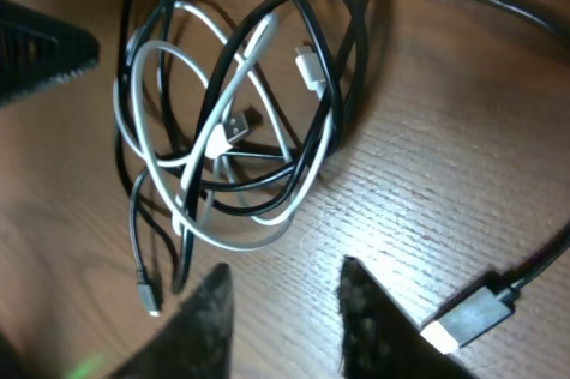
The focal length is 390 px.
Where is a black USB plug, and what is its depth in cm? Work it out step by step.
Location: (480, 307)
Edges: (458, 297), (482, 332)
Apparent size = sqrt((482 - 458)^2 + (332 - 297)^2) = 42 px
True size: about 1.6 cm
Distance = focal length * true size / apparent size = 390 * 1.6 / 42 = 14.9 cm
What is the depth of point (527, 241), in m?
0.14
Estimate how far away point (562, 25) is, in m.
0.13
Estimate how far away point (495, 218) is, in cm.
14.6
